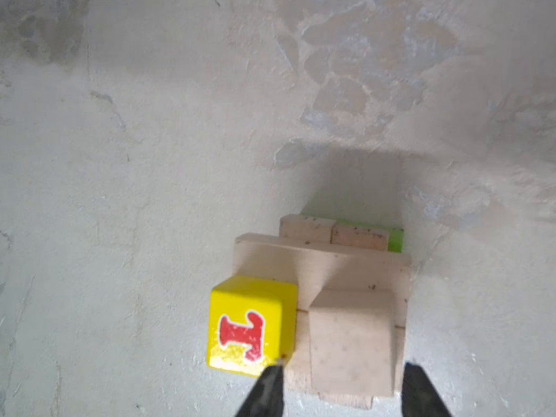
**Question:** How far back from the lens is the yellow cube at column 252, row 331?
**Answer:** 14.1 cm from the camera.

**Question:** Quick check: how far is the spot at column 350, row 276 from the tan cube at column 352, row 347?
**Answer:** Approximately 2.7 cm.

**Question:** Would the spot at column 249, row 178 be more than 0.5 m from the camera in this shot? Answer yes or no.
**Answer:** no

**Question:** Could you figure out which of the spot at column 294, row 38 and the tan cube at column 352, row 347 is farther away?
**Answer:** The spot at column 294, row 38 is farther.

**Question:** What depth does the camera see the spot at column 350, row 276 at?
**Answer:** Roughly 14.6 cm from the viewpoint.

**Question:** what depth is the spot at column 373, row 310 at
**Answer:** Approximately 12.5 cm.

